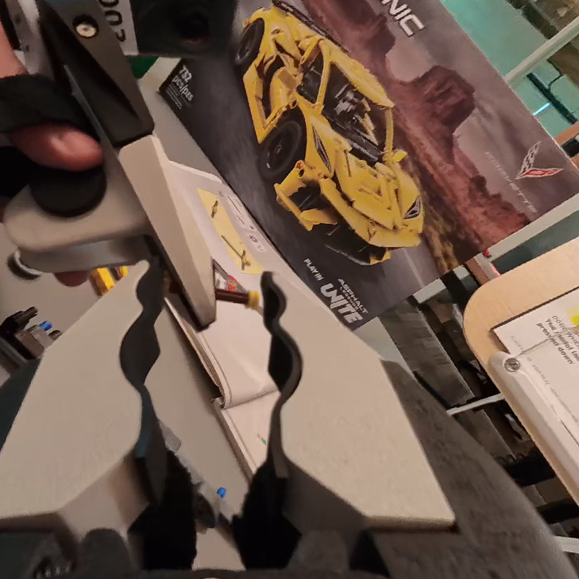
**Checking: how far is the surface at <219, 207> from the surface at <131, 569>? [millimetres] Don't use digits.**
four hundred thirty-five millimetres

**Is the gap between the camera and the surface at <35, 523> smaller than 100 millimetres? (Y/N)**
Y

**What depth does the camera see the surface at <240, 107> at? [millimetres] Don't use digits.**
four hundred ninety-four millimetres

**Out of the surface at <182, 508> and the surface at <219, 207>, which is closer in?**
the surface at <182, 508>

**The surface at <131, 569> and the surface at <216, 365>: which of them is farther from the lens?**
the surface at <216, 365>

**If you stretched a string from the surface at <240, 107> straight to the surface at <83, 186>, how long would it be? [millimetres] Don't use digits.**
three hundred ninety-nine millimetres

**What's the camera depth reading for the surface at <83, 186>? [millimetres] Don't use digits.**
one hundred thirty-four millimetres

